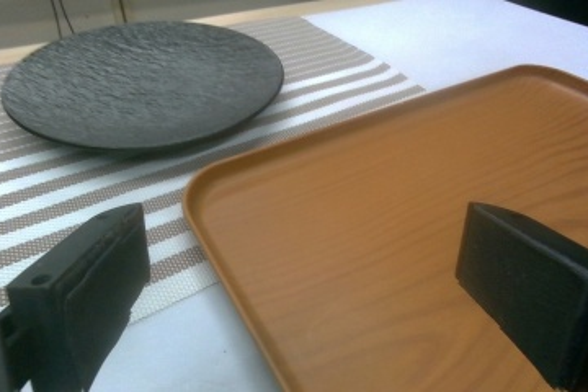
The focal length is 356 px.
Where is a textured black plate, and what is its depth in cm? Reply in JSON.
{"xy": [143, 81], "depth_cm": 29.1}
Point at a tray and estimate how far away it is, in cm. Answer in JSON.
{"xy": [412, 212], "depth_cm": 21.1}
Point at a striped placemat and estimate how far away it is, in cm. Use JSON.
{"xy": [68, 196], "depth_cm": 20.7}
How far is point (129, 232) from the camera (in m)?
0.082
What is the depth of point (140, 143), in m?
0.222
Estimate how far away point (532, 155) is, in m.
0.260
